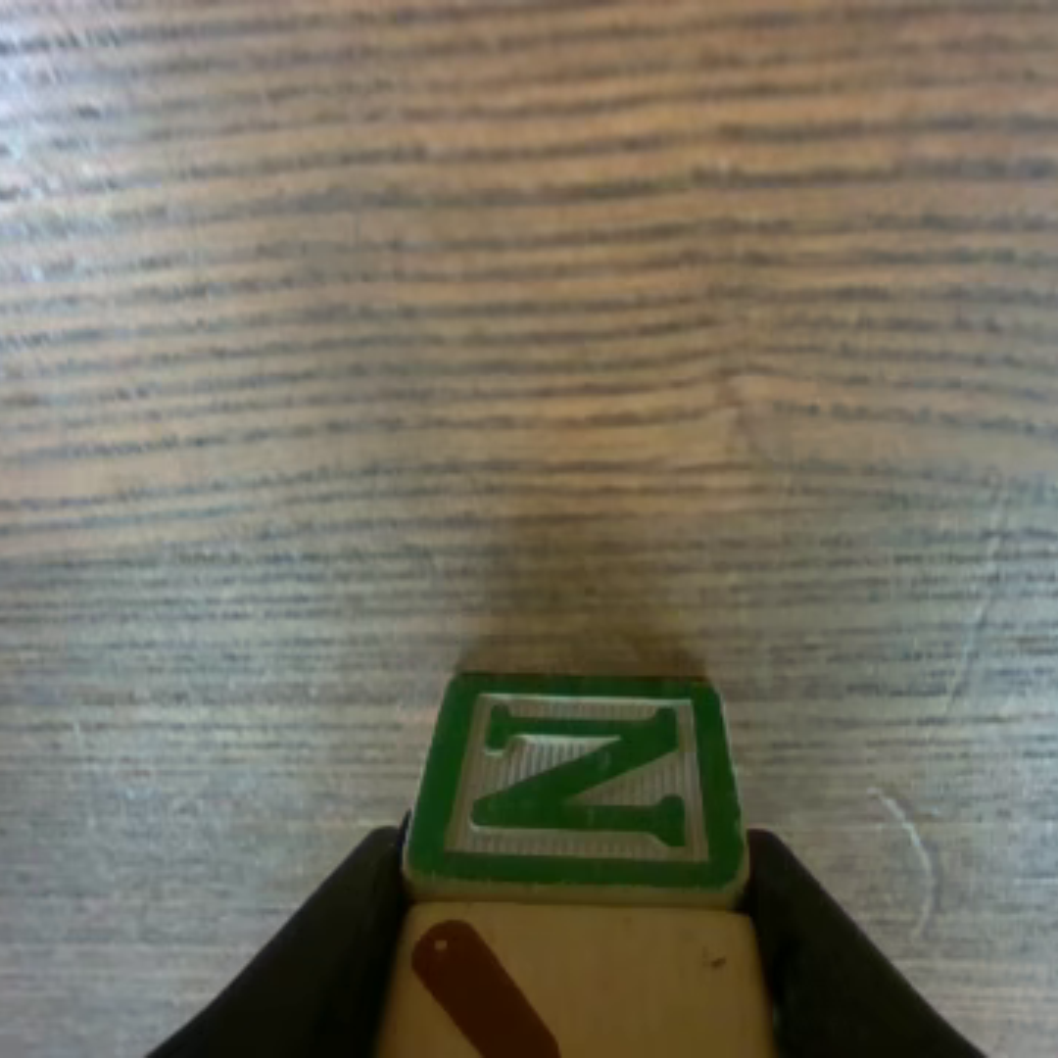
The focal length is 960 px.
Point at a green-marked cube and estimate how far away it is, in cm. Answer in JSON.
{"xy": [574, 806], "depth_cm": 8.5}
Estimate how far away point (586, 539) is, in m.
0.098
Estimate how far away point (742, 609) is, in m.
0.101
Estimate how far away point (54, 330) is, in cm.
9.0
